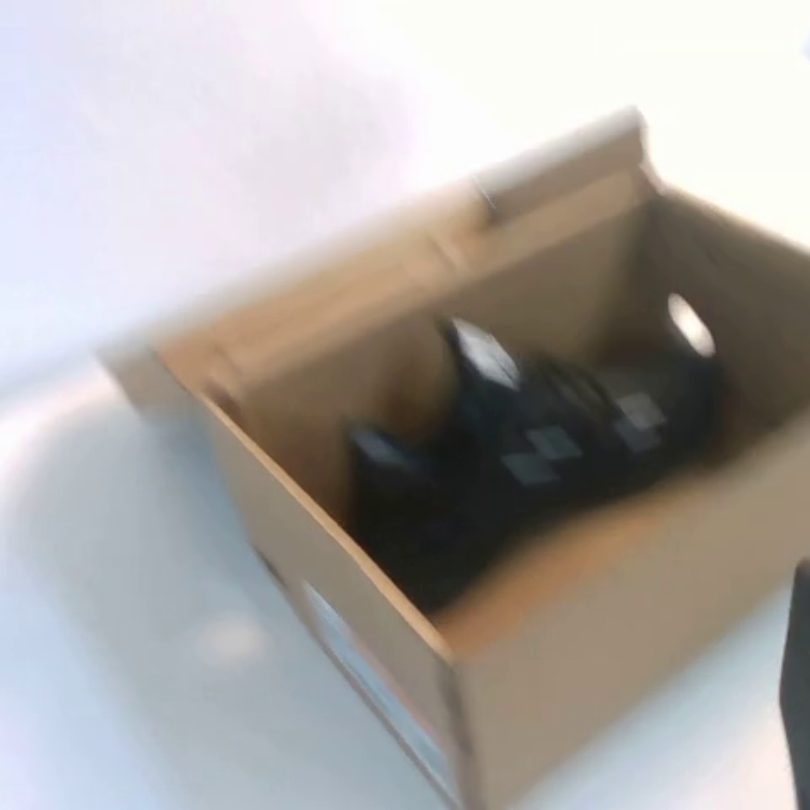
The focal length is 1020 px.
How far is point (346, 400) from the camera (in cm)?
57.3
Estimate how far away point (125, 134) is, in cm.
66.7
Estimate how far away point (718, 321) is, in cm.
65.7
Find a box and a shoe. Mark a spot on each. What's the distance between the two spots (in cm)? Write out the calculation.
Box: pixel (621, 626), depth ≈ 43.9 cm
Shoe: pixel (520, 439), depth ≈ 56.5 cm
Offset across the image ≈ 8.8 cm
Depth offset = 56.5 - 43.9 = 12.6 cm
Distance = sqrt(offset across the image^2 + depth offset^2) = sqrt(8.8^2 + 12.6^2) = 15.4 cm
